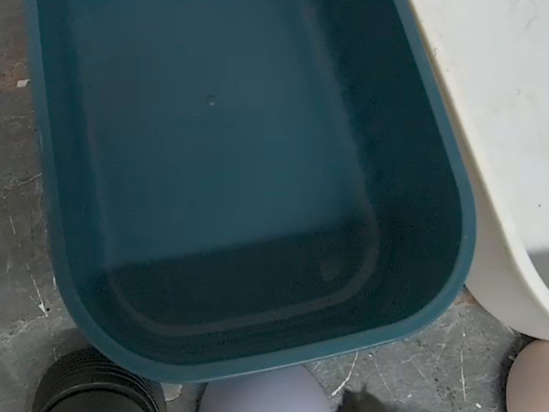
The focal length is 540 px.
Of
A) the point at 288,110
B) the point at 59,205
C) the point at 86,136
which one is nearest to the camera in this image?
the point at 59,205

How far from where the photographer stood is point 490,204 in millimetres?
232

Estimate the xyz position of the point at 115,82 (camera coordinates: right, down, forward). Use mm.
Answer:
(-86, -62, 273)

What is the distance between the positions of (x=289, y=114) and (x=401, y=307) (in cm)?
10.8

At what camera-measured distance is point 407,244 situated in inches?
10.46

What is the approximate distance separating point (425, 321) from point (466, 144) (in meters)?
0.069

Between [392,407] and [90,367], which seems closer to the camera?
[90,367]

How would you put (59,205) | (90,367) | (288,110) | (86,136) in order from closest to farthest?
(59,205)
(90,367)
(86,136)
(288,110)

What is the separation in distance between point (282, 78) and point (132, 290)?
0.130m

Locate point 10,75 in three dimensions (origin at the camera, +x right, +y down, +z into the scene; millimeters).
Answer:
(-144, -66, 267)

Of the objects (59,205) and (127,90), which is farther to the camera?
(127,90)

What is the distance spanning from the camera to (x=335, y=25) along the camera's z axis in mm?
294

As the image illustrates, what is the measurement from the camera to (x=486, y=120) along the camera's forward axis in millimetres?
313

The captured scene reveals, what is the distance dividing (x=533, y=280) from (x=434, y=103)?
0.070 m

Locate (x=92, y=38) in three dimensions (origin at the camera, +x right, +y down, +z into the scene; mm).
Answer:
(-100, -86, 275)

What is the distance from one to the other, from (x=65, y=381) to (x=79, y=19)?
0.173 metres

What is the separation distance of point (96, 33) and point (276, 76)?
0.333ft

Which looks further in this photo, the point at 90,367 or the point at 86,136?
the point at 86,136

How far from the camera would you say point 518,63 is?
0.326m

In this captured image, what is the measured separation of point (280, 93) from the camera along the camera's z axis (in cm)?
29.1

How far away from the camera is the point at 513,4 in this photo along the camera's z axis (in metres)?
0.334

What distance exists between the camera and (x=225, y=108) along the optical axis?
0.283 m

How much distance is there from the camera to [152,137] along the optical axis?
0.892ft
